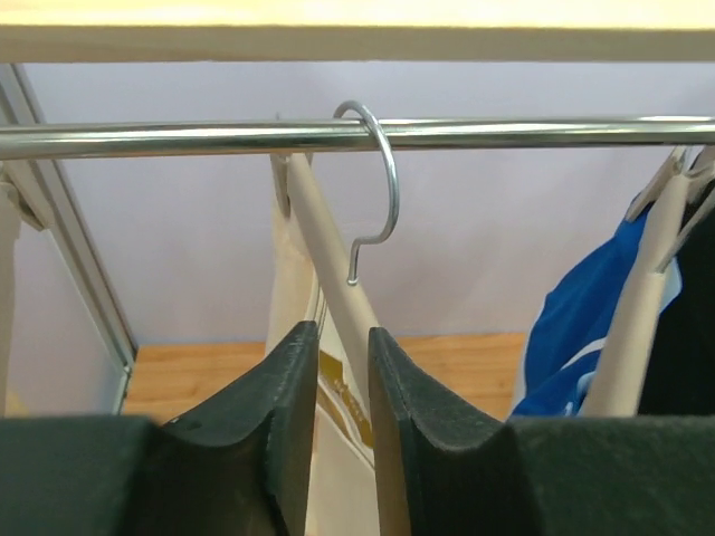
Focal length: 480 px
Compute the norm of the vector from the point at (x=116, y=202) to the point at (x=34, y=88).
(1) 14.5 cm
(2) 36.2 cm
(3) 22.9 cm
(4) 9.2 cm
1
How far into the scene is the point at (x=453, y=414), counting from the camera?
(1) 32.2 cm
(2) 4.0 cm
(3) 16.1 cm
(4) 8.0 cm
4
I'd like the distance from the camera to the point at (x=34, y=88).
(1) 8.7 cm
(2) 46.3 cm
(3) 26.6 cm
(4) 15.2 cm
2
